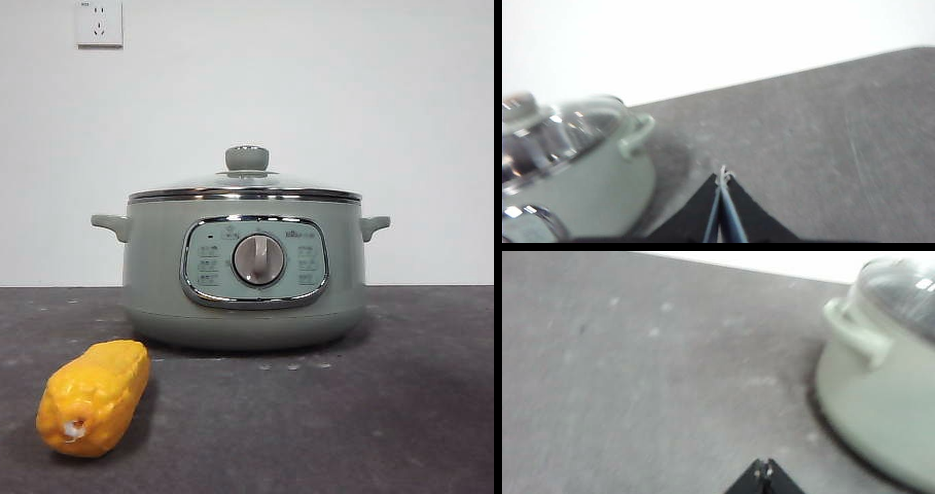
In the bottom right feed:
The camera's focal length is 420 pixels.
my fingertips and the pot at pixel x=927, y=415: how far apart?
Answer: 8.8 in
